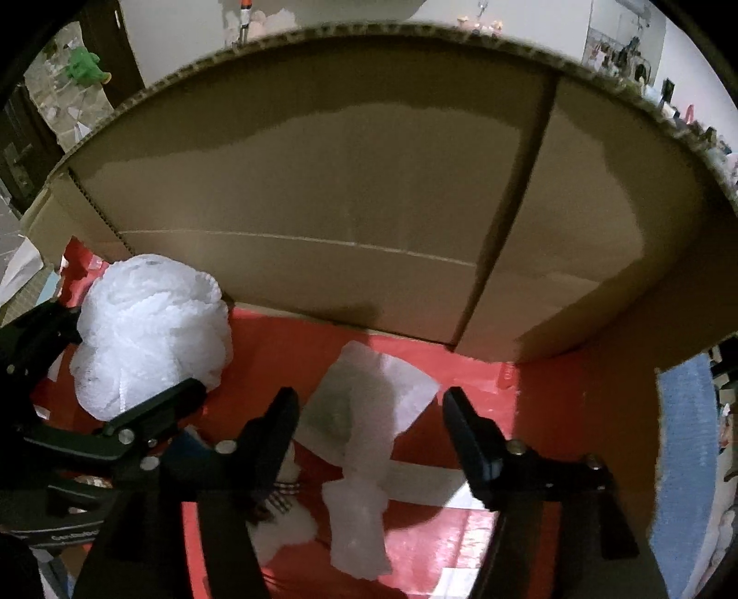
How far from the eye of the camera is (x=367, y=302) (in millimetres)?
133

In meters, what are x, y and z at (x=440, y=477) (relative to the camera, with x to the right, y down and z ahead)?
(0.035, 0.079, 0.123)

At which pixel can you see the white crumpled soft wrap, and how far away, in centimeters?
(364,442), 11.5 centimeters

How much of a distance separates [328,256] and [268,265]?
0.117 feet

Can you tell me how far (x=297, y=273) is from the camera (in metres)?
0.125

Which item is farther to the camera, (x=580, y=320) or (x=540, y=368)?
(x=540, y=368)

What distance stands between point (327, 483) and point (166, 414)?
79 millimetres

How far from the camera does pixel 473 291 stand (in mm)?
104

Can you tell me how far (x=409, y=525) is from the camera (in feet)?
0.372

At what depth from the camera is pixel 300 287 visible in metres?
0.136

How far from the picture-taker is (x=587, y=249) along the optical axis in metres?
0.066

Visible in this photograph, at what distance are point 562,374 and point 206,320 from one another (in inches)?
7.25

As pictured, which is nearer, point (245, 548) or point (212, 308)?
point (245, 548)

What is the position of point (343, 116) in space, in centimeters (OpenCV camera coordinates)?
(-0.6, -4.9, 5.5)

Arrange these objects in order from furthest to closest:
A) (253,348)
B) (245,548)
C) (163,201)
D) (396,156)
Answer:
(253,348)
(163,201)
(396,156)
(245,548)

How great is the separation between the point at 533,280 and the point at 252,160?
0.334 ft

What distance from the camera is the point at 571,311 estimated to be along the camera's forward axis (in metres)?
0.094

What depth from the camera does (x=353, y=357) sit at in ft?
0.476
